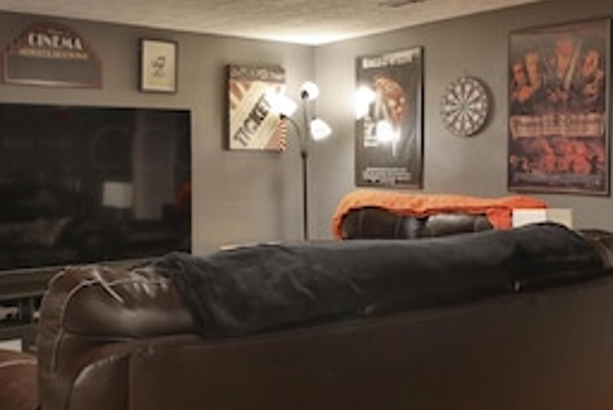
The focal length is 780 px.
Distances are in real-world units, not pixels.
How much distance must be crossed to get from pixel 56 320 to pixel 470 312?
1.09 metres

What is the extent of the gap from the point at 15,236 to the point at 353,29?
2.64 metres

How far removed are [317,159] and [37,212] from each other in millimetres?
2333

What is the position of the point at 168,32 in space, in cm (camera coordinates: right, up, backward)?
(-96, 119, -525)

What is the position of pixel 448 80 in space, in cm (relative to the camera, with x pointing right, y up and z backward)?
(90, 80, -502)

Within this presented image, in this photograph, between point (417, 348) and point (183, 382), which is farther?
point (417, 348)

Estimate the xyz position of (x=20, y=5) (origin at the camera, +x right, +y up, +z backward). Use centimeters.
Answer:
(-167, 116, -433)

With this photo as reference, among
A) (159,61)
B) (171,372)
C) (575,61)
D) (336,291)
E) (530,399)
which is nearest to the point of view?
(171,372)

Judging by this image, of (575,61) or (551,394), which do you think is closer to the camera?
(551,394)

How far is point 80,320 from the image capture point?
5.12ft

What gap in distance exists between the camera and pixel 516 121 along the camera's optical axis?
4658 mm

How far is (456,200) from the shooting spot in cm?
462

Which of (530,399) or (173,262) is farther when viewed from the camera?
(530,399)

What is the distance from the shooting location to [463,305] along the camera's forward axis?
84.6 inches

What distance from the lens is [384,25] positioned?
5228 millimetres

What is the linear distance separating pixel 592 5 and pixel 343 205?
1.95 m

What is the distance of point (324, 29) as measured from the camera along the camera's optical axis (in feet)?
17.6

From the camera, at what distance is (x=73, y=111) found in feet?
15.3

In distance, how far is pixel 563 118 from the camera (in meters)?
4.43

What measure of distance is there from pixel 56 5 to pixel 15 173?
3.31ft

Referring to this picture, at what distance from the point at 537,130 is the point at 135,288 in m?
3.43

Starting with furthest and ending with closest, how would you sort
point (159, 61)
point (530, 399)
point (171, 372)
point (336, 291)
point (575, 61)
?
1. point (159, 61)
2. point (575, 61)
3. point (530, 399)
4. point (336, 291)
5. point (171, 372)

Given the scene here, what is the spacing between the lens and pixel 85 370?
59.2 inches
